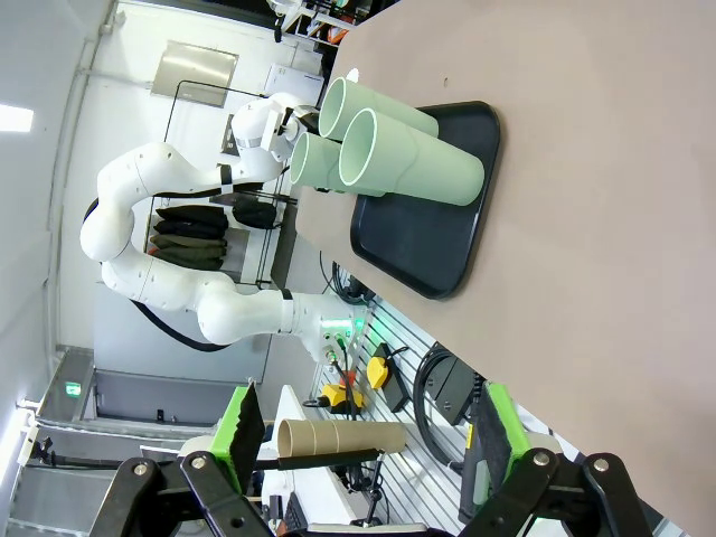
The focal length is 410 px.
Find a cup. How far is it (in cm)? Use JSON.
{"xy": [386, 156], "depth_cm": 39.5}
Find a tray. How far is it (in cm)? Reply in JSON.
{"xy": [416, 239], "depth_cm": 58.2}
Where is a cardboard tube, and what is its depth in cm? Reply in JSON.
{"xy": [356, 435], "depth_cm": 73.1}
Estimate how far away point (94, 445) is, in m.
2.841
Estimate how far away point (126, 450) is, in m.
2.957
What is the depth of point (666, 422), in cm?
23.6
